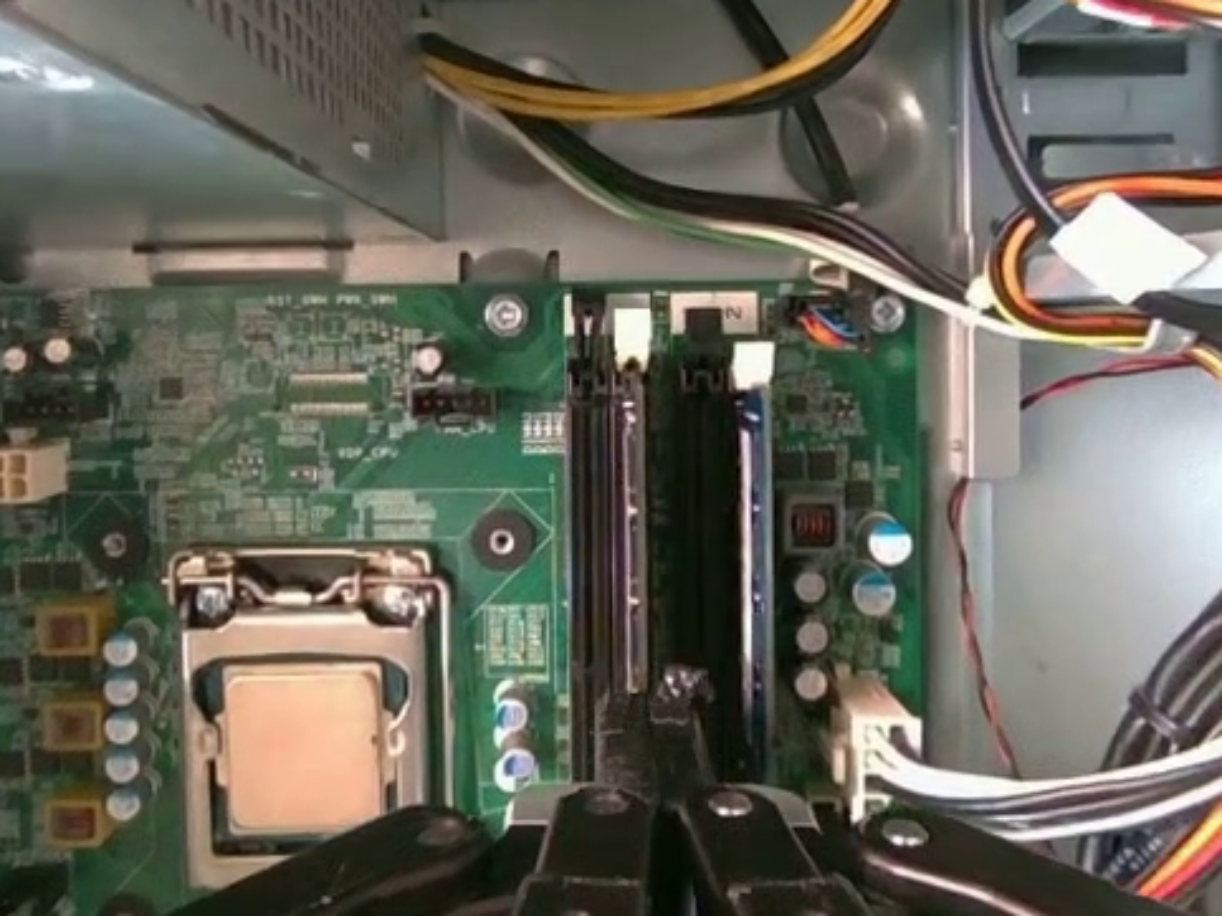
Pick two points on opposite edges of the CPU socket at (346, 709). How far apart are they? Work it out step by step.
True size ≈ 5.0 cm
Edges: (183, 721), (450, 702)
Size in the image = √((450 - 183)² + (721 - 702)²) = 268 px
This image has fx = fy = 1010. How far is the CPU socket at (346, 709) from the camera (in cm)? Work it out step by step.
Distance = focal length · true size / size in the image = 1010 · 5.0 / 268 = 18.8 cm
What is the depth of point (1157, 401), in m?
0.205
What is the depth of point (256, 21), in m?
0.090
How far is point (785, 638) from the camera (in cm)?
18.3
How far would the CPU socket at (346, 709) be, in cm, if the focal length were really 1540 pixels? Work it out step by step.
Distance = focal length · true size / size in the image = 1540 · 5.0 / 268 = 28.7 cm
